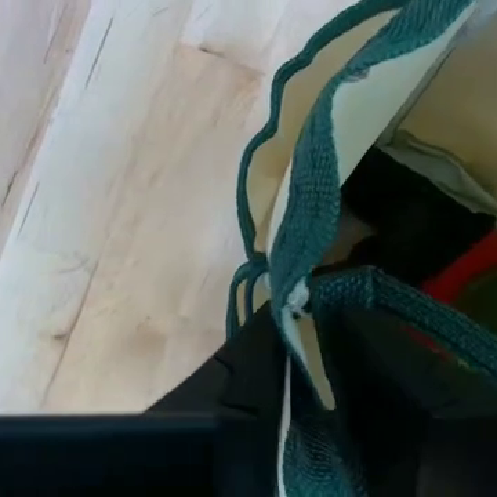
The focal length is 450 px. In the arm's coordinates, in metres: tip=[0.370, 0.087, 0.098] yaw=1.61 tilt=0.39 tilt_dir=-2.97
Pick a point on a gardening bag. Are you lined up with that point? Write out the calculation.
Gardening bag: at (312, 298)
Where the gripper would land: (321, 322)
Offset right in the image ≈ -0.002 m
Offset up in the image ≈ 0.007 m
Image right, in the arm's axes = (cos(yaw), sin(yaw)) = (cos(1.61), sin(1.61)) = (-0.039, 0.999)
Image up, in the arm's axes = (-sin(yaw), cos(yaw)) = (-0.999, -0.039)
Move = offset right × image right + offset up × image up = -0.002 × (-0.039, 0.999) + 0.007 × (-0.999, -0.039) = (-0.007, -0.002) m
New position = tip + move = (0.370, 0.087) + (-0.007, -0.002) = (0.363, 0.085) m
Length of the move = √((-0.007)² + (-0.002)²) = 0.007 m
Lined up (within 0.02 m)? 0.007 < 0.02, so yes
